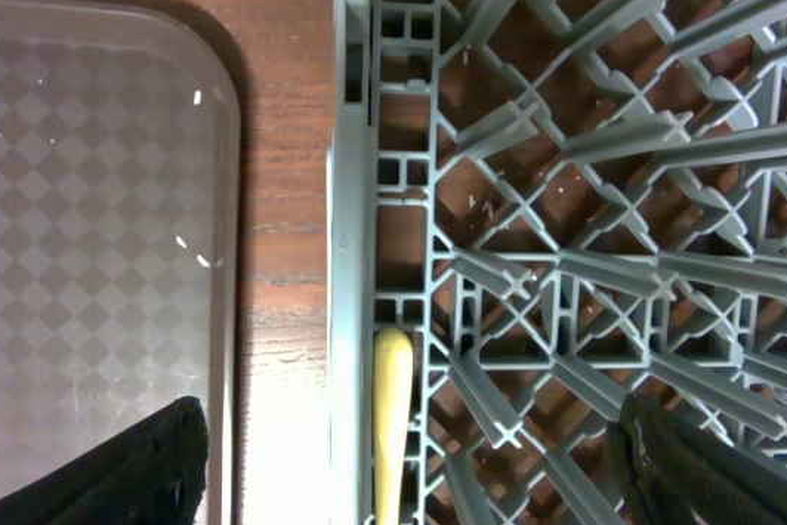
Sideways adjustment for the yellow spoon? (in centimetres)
0.5 cm left
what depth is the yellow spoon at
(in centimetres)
22.2 cm
